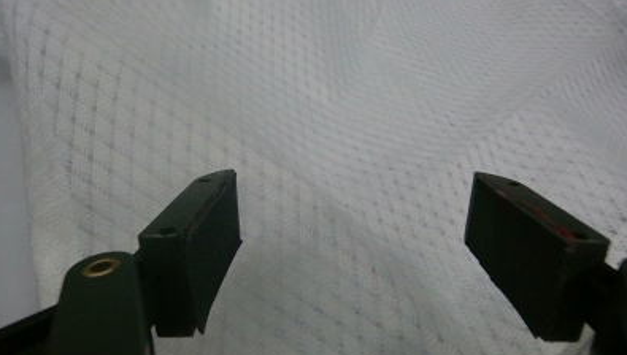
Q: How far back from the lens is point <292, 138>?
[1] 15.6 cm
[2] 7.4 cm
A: [1]
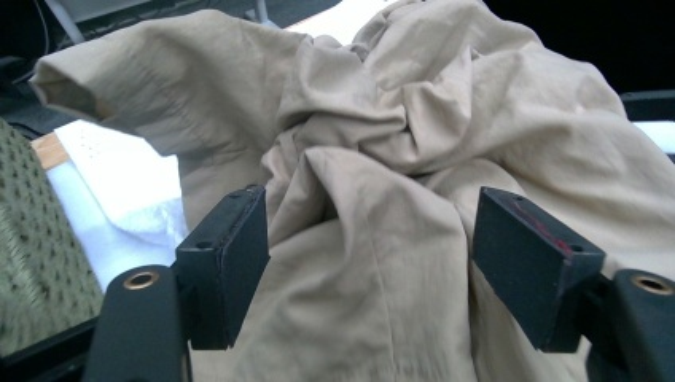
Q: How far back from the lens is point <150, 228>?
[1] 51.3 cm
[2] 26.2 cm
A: [2]
